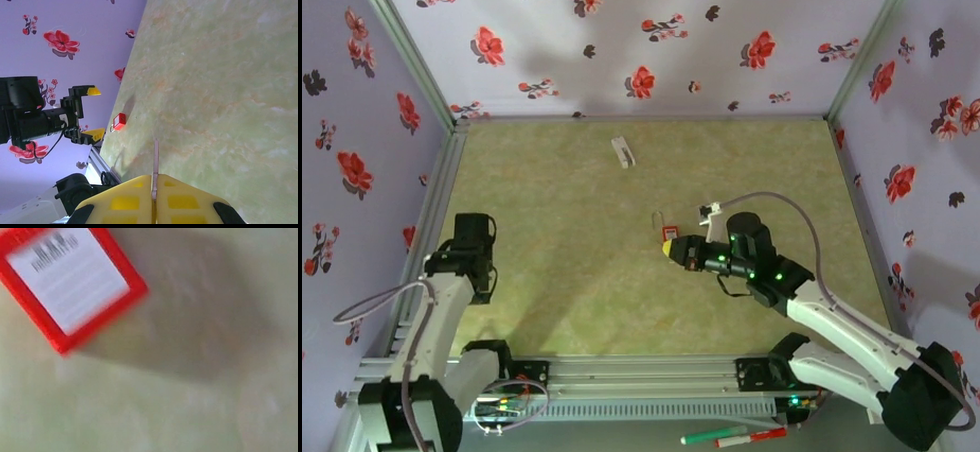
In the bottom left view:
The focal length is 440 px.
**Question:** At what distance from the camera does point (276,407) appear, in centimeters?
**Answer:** It's roughly 20.1cm from the lens.

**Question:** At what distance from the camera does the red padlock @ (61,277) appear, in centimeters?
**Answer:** It's roughly 14.4cm from the lens.

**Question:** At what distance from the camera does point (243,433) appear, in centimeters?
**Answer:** It's roughly 19.8cm from the lens.

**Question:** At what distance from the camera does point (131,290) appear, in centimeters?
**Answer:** It's roughly 15.3cm from the lens.

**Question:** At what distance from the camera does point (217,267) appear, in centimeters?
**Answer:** It's roughly 18.2cm from the lens.

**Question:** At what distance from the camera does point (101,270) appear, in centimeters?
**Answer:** It's roughly 14.8cm from the lens.

